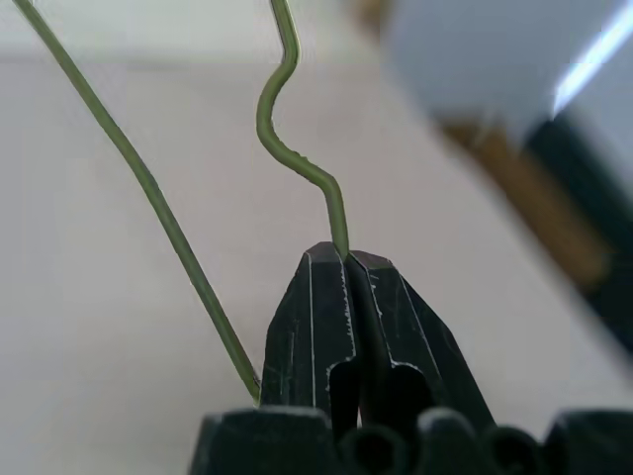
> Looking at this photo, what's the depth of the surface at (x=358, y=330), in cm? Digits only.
7.1
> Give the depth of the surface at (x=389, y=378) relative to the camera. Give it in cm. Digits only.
6.0
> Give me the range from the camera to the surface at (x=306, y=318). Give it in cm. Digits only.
6.6
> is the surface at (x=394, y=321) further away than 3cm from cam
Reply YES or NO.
YES
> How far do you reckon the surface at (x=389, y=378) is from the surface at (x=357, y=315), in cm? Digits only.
1.5
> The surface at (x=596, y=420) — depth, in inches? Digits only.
1.9
